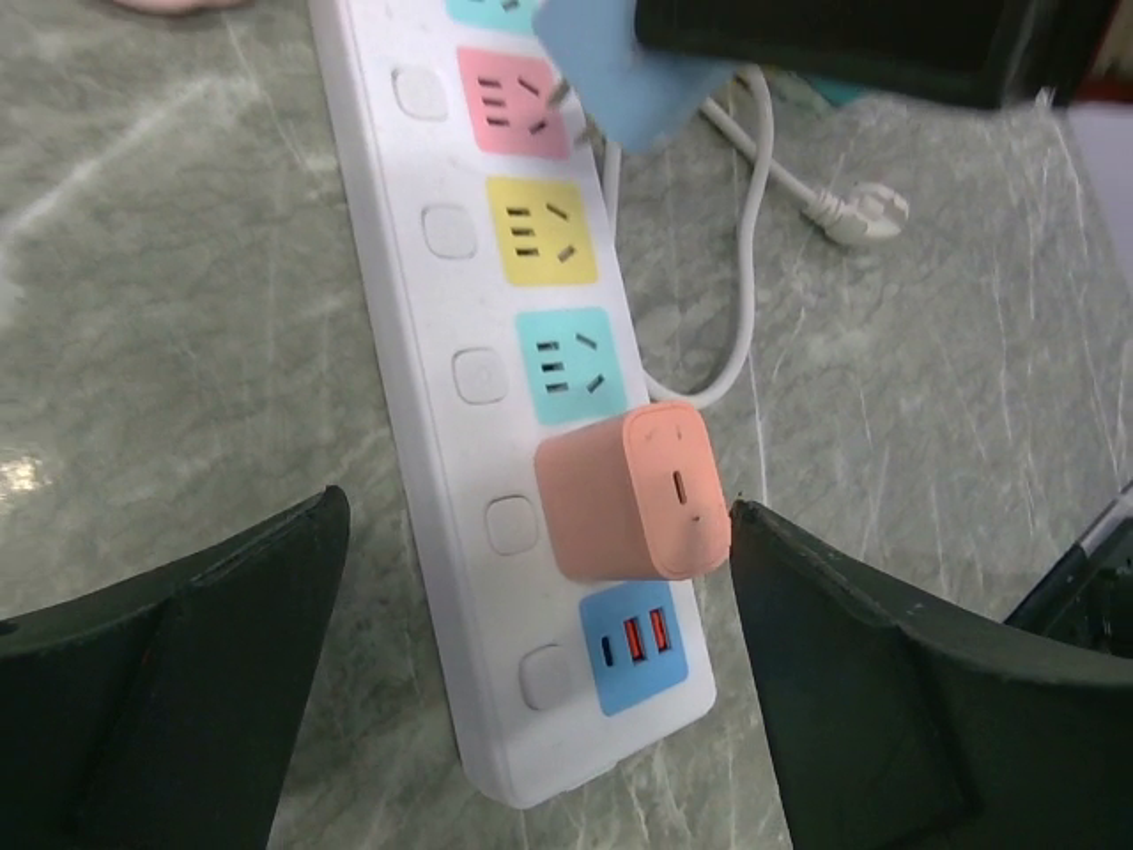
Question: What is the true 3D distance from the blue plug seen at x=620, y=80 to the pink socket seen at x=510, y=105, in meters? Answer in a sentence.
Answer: The Euclidean distance from the blue plug seen at x=620, y=80 to the pink socket seen at x=510, y=105 measures 0.068 m.

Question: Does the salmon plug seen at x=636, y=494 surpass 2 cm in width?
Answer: yes

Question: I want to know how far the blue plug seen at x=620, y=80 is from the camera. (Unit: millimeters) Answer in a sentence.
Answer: The camera is separated from the blue plug seen at x=620, y=80 by 156 mm.

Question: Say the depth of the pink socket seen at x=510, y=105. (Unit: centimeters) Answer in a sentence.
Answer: From where the picture was taken, the pink socket seen at x=510, y=105 is about 21.3 cm away.

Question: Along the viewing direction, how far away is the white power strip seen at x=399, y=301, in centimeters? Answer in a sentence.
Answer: The camera sees the white power strip seen at x=399, y=301 at a depth of 18.6 cm.

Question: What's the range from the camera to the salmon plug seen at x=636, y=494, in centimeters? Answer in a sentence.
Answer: Seen from the camera, the salmon plug seen at x=636, y=494 lies at a depth of 16.1 cm.

